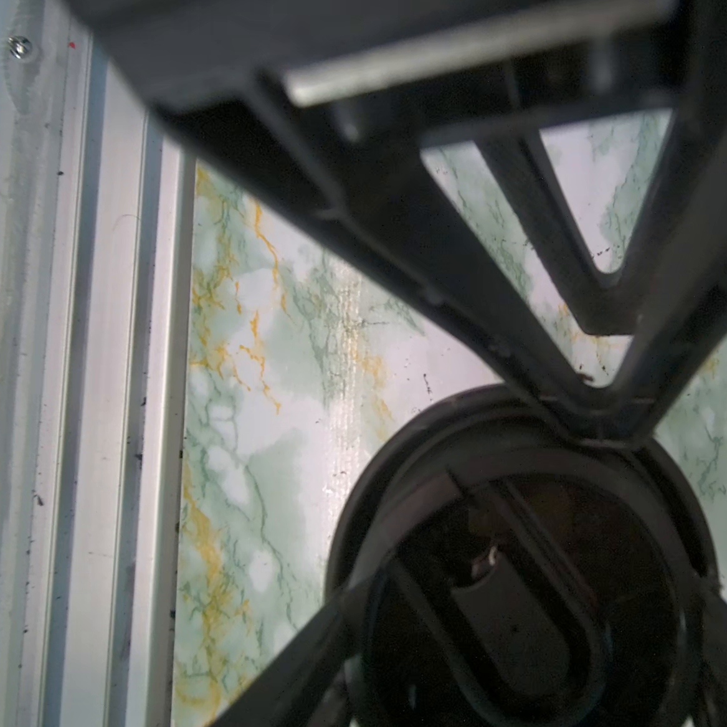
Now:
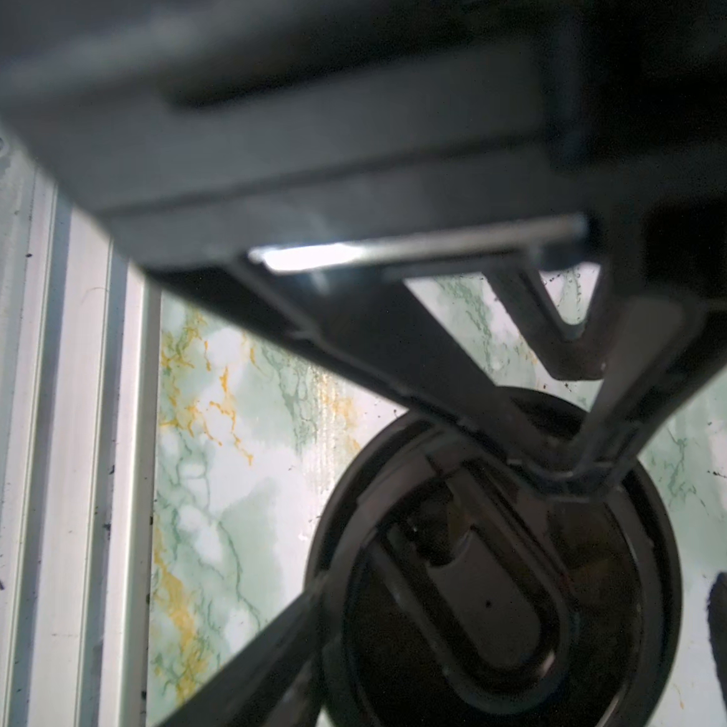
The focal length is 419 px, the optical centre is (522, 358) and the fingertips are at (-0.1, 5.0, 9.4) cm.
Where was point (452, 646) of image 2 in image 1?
[475, 669]
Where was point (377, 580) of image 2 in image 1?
[400, 597]
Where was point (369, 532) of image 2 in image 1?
[387, 553]
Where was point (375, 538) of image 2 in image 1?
[396, 558]
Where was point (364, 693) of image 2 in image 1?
[386, 712]
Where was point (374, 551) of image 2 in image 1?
[394, 569]
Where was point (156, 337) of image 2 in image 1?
[187, 273]
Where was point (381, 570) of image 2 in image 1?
[403, 588]
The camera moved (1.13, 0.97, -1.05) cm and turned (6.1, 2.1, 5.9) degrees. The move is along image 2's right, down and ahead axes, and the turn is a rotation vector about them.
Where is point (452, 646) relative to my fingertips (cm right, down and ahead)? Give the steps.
Same point in image 1: (475, 669)
Lens distortion: small
With the camera's turn undone = (475, 669) rotated by (-6.1, -2.1, -5.9) degrees = (492, 750)
Parallax in y = 750 - 646 = 104 px
Pixels from centre = 750 - 358 = 392 px
Depth = (focal length × move down - pixels from centre × move ahead) / parallax = (419 × 0.97 - 392 × (-1.05)) / 104 = (406.43 - (-411.6)) / 104 = 818.03 / 104 = 7.9 cm
Right of the camera ≈ -1.3 cm
Down from the camera ≈ 5.1 cm
From the fingertips = (right, down, depth) - fingertips = (-1.3, 5.1, 7.9) - (-0.1, 5.0, 9.4) = (-1.2, 0.1, -1.5) cm
Between the fingers? yes
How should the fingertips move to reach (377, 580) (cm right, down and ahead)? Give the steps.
Same point in image 1: (400, 597)
Lens distortion: small
With the camera's turn undone = (400, 597) rotated by (-6.1, -2.1, -5.9) degrees = (403, 677)
Parallax in y = 677 - 580 = 97 px
Pixels from centre = 677 - 358 = 319 px
Depth = (focal length × move down - pixels from centre × move ahead) / parallax = (419 × 0.97 - 319 × (-1.05)) / 97 = (406.43 - (-334.95)) / 97 = 741.38 / 97 = 7.6 cm
Right of the camera ≈ -2.7 cm
Down from the camera ≈ 3.8 cm
From the fingertips = (right, down, depth) - fingertips = (-2.7, 3.8, 7.6) - (-0.1, 5.0, 9.4) = (-2.6, -1.2, -1.8) cm
Between the fingers? no
